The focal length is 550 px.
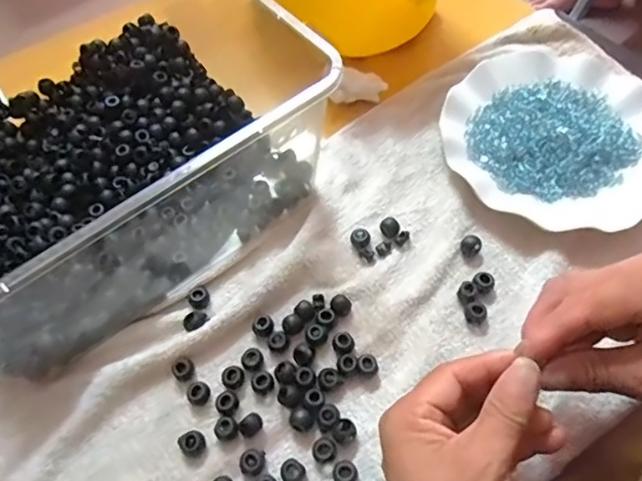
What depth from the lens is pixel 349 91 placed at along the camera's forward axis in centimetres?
50.5

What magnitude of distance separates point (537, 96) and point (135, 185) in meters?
0.351

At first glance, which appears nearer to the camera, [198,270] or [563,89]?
[198,270]

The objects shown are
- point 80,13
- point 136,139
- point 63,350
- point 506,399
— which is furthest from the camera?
point 80,13

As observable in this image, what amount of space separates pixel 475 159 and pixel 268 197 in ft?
0.562

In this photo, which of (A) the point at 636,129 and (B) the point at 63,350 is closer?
(B) the point at 63,350

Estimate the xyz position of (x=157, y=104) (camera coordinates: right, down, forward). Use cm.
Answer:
(-14.7, -12.2, 49.2)

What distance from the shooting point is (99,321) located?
384 millimetres

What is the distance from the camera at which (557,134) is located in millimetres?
441

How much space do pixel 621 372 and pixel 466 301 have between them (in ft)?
0.421

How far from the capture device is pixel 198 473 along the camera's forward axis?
35.1 centimetres

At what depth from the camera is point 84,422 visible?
0.364 metres

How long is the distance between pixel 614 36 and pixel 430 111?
967 millimetres

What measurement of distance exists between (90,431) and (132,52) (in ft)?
1.098

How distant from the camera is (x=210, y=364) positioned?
39.1cm

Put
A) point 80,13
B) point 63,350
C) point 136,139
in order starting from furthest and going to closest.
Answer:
1. point 80,13
2. point 136,139
3. point 63,350

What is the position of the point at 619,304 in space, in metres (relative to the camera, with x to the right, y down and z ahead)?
(0.146, 0.031, 0.267)

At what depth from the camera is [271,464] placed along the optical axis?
1.152 ft

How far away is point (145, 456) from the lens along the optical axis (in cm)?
35.9

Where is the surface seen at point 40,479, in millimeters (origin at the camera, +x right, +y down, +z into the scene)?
(-182, 155, 354)

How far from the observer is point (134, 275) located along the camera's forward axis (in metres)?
0.402

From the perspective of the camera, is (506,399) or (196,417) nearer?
(506,399)
